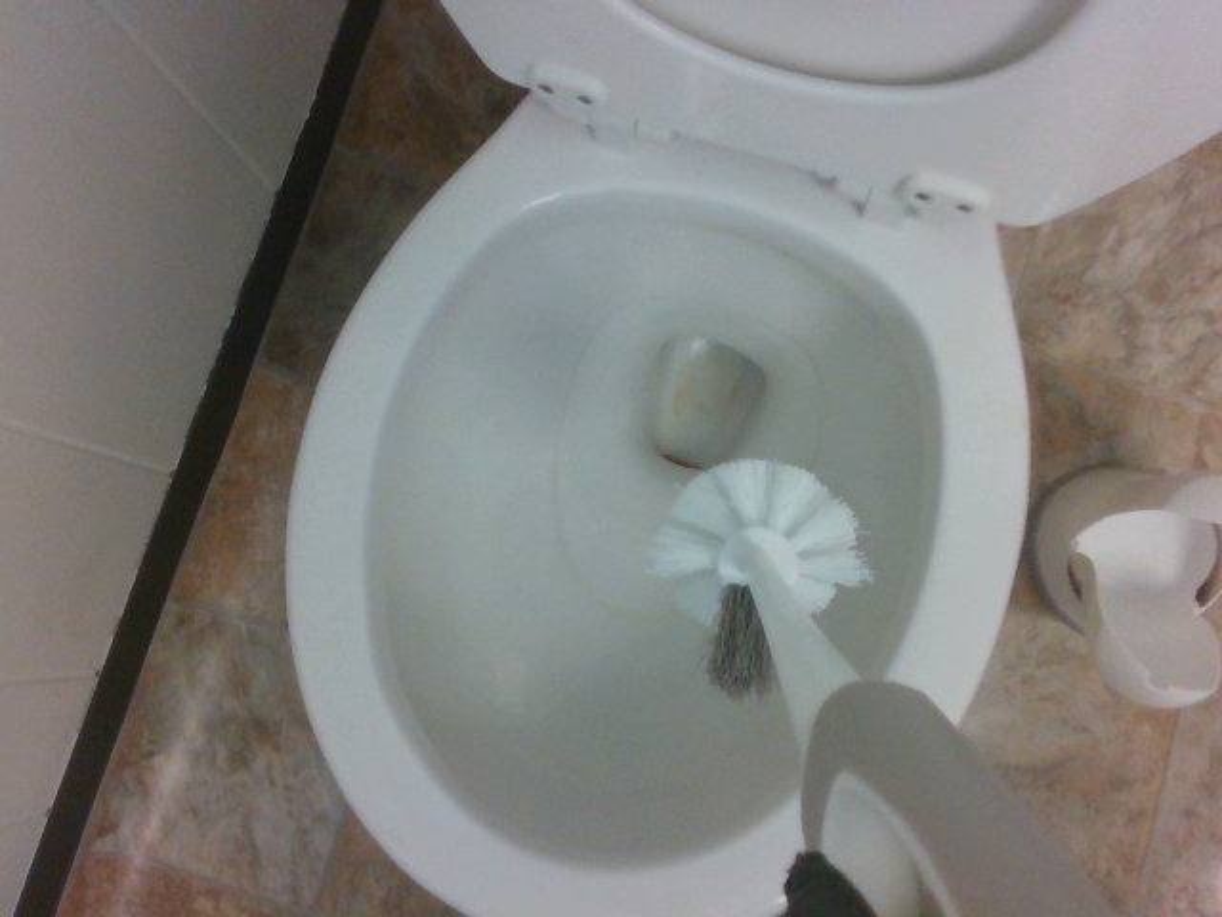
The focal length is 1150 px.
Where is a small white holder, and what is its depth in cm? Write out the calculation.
Position in the image: (1127, 539)
Endpoints: (1126, 470), (1126, 696)
Apparent size = 696 - 470 = 226 px
Actual size ~ 17.7 cm
Distance from the camera = focal length * actual size / apparent size = 1150 * 17.7 / 226 = 90.1 cm
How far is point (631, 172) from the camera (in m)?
0.565
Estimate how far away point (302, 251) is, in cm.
96.8
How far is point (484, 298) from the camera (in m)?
0.612
